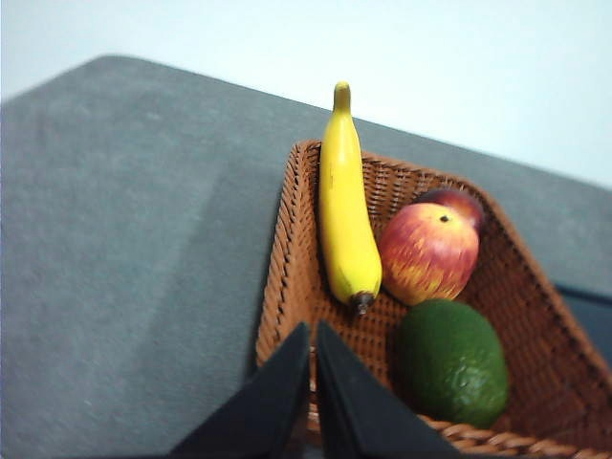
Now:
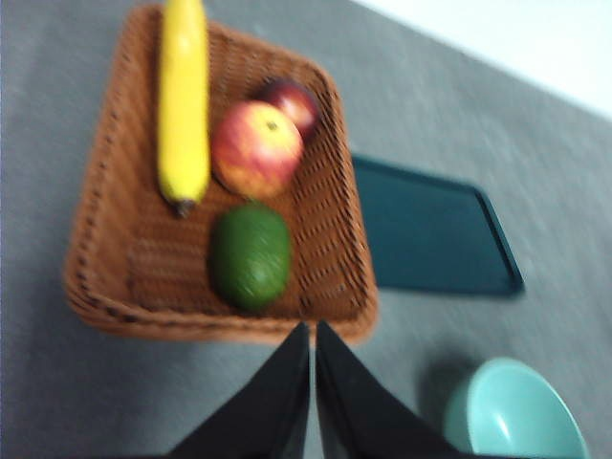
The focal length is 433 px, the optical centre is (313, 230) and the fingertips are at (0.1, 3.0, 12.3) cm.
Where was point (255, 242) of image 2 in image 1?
[459, 334]
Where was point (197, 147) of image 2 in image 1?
[368, 244]
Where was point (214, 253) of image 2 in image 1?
[401, 360]
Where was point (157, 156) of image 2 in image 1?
[326, 262]
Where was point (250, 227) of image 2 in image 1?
[447, 317]
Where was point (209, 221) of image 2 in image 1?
[385, 331]
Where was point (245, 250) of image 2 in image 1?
[448, 343]
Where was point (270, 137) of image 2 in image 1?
[445, 228]
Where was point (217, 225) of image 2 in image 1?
[396, 332]
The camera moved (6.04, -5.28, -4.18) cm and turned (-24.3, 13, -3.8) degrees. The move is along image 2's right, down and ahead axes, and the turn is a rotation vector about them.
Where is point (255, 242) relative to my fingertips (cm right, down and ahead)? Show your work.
Match in image 1: (459, 334)
Lens distortion: small
With the camera's turn undone = (459, 334) rotated by (24.3, -13, 3.8) degrees = (353, 152)
Disparity in x = 353 - 255 = 98 px
Pixels from centre = 353 - 313 = 40 px
Depth = (focal length * move right - pixels from centre * move ahead) / disparity = (433 * 6.04 - 40 * (-4.18)) / 98 = (2615.32 - (-167.2)) / 98 = 2782.52 / 98 = 28.4 cm
Right of the camera = (x - centre x) * depth / focal length = (255 - 313) * 28.4 / 433 = -3.8 cm
Down from the camera = (y - centre y) * depth / focal length = (242 - 230) * 28.4 / 433 = 0.8 cm
From the fingertips = (right, down, depth) - fingertips = (-3.8, 0.8, 28.4) - (0.1, 3.0, 12.3) = (-3.9, -2.2, 16.1) cm
Between the fingers? no
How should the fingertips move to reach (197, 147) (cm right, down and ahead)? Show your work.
Match in image 1: (368, 244)
Lens distortion: small
With the camera's turn undone = (368, 244) rotated by (24.3, -13, 3.8) degrees = (274, 51)
Disparity in y = 51 - 147 = -96 px
Pixels from centre = 51 - 230 = -179 px
Depth = (focal length * move down - pixels from centre * move ahead) / disparity = (433 * (-5.28) - (-179) * (-4.18)) / (-96) = (-2286.24 - 748.22) / (-96) = -3034.46 / (-96) = 31.6 cm
Right of the camera = (x - centre x) * depth / focal length = (197 - 313) * 31.6 / 433 = -8.5 cm
Down from the camera = (y - centre y) * depth / focal length = (147 - 230) * 31.6 / 433 = -6.1 cm
From the fingertips = (right, down, depth) - fingertips = (-8.5, -6.1, 31.6) - (0.1, 3.0, 12.3) = (-8.6, -9.1, 19.3) cm
Between the fingers? no
